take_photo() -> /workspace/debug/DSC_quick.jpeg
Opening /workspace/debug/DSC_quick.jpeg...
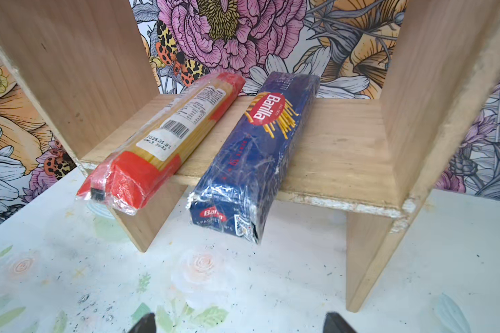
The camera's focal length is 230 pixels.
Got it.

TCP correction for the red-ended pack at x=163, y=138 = Left 3.2 inches / up 1.1 inches.
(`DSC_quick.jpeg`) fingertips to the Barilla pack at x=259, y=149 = 5.2 inches.
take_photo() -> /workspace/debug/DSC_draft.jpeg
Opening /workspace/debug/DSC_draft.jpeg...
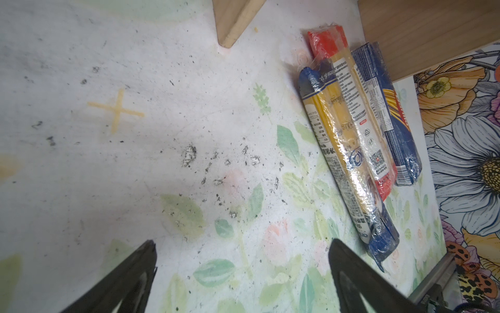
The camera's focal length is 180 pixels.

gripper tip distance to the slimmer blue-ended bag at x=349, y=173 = 7.9 inches.
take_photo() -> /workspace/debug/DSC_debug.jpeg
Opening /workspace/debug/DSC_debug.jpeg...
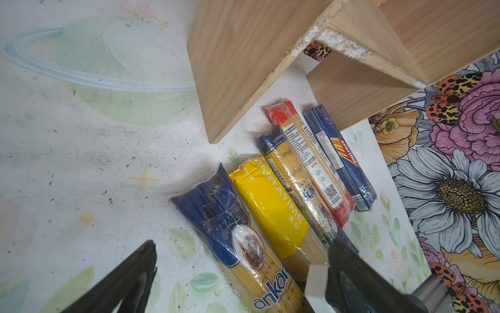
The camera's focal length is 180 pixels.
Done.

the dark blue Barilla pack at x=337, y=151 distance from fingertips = 16.3 inches.
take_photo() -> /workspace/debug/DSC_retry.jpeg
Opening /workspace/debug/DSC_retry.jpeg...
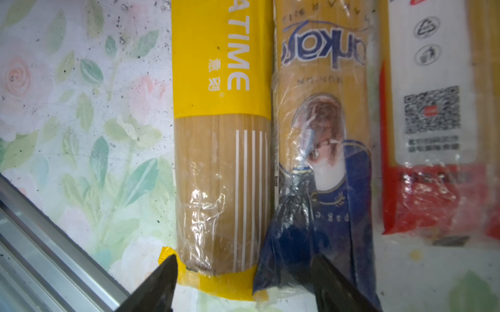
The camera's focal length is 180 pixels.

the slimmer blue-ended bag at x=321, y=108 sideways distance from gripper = Right 1.9 inches.
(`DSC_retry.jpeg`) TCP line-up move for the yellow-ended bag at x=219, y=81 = Left 0.6 inches / up 3.2 inches.
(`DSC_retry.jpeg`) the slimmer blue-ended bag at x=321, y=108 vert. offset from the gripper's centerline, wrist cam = Up 2.7 inches.
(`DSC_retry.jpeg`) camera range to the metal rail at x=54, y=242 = 7.4 inches.
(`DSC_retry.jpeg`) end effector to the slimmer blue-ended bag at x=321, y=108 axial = 1.9 inches.
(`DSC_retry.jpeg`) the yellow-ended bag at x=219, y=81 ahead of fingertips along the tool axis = 2.9 inches.
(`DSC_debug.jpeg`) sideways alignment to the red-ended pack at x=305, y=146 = Right 5.4 inches.
